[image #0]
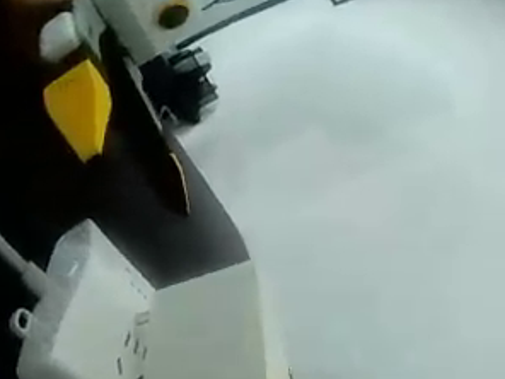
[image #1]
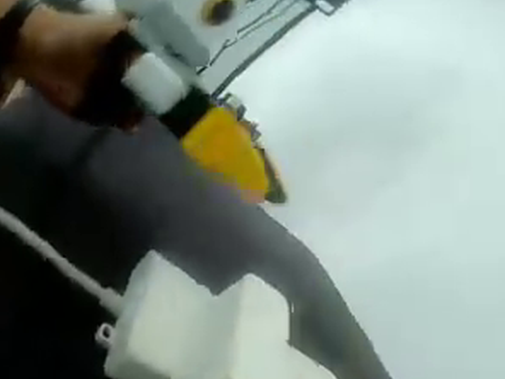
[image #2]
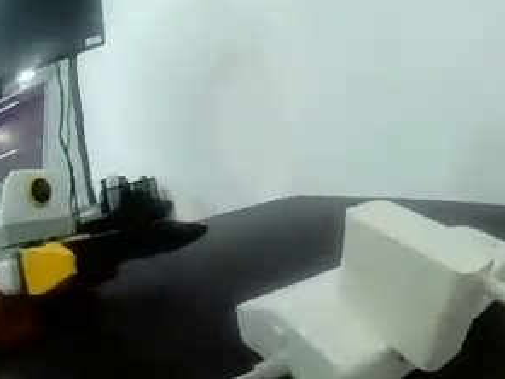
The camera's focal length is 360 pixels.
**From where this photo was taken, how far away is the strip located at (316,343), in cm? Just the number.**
14

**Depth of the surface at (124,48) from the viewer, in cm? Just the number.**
162

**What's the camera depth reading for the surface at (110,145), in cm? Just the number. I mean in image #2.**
196

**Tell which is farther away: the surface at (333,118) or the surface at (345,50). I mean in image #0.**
surface at (345,50)

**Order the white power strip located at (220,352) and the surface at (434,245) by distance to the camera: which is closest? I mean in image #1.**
white power strip located at (220,352)

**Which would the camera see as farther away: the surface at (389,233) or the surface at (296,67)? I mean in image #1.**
surface at (296,67)

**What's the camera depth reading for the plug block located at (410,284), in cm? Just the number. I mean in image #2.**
12

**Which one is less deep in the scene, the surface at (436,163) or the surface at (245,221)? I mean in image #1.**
surface at (245,221)

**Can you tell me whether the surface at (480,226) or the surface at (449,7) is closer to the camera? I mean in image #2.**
surface at (480,226)

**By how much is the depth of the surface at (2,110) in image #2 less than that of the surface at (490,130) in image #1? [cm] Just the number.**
14

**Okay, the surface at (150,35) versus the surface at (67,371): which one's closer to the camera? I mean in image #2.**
surface at (67,371)

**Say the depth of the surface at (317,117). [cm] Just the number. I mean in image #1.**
136

